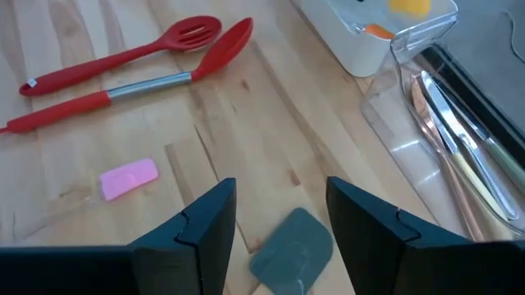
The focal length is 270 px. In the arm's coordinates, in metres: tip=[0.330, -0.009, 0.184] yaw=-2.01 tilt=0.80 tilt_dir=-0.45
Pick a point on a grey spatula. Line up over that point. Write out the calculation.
Grey spatula: at (293, 251)
Spot straight below the gripper: (270, 240)
Offset right in the image ≈ 0.024 m
Offset up in the image ≈ -0.011 m
Image right, in the arm's axes = (cos(yaw), sin(yaw)) = (cos(-2.01), sin(-2.01)) = (-0.425, -0.905)
Image up, in the arm's axes = (-sin(yaw), cos(yaw)) = (0.905, -0.425)
Move = offset right * image right + offset up * image up = 0.024 * (-0.425, -0.905) + (-0.011) * (0.905, -0.425) = (-0.020, -0.017) m
Goal = tip + move = (0.330, -0.009) + (-0.020, -0.017) = (0.310, -0.026) m
Distance to move = sqrt((-0.020)^2 + (-0.017)^2) = 0.026 m
Lined up before moving (within 0.02 m)? 0.026 >= 0.02, so no
